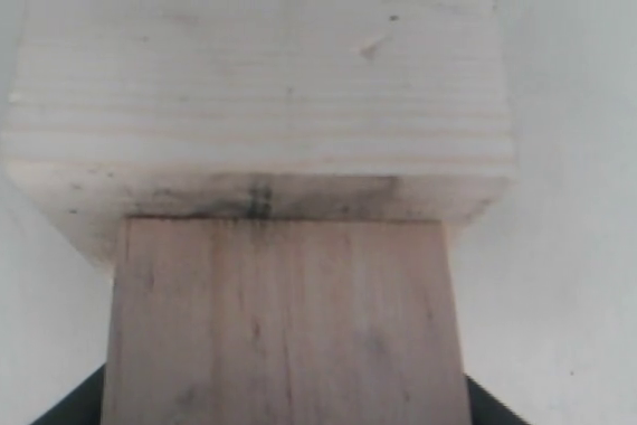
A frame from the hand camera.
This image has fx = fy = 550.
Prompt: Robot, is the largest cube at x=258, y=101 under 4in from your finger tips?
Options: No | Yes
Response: Yes

